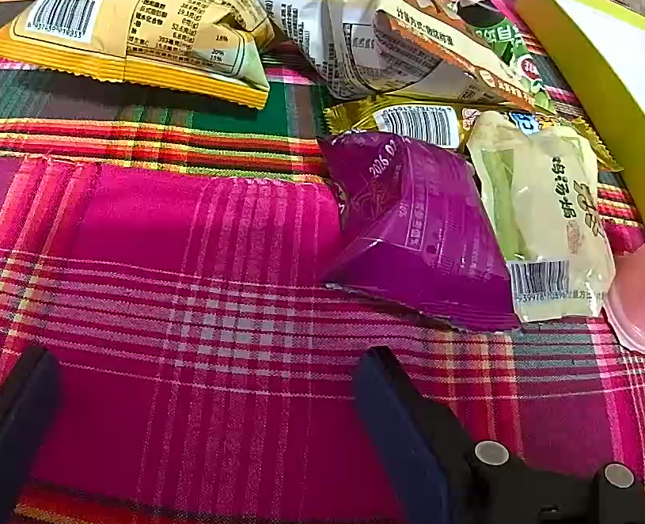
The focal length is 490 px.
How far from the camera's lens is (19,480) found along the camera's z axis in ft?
0.241

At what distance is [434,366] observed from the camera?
13.4 cm

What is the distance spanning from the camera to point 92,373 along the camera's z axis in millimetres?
112

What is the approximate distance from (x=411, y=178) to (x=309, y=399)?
6.2 centimetres

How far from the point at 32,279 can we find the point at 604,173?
24.2 centimetres

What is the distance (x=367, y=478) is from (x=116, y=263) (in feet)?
0.299

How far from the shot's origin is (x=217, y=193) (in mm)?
153

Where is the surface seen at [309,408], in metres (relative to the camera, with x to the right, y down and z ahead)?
(-0.002, 0.037, 0.120)

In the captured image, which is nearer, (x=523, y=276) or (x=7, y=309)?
(x=7, y=309)

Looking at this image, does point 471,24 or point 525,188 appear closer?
point 525,188

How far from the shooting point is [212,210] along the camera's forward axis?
14.9cm

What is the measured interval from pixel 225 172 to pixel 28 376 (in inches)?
3.76

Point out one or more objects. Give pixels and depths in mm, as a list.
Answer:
- purple packet (421, 229): 121 mm

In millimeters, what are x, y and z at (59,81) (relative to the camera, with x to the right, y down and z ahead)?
(-109, -77, 174)

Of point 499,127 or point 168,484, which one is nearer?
point 168,484

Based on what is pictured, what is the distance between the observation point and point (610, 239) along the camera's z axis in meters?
0.180

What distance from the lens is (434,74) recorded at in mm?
151

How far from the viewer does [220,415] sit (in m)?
0.115
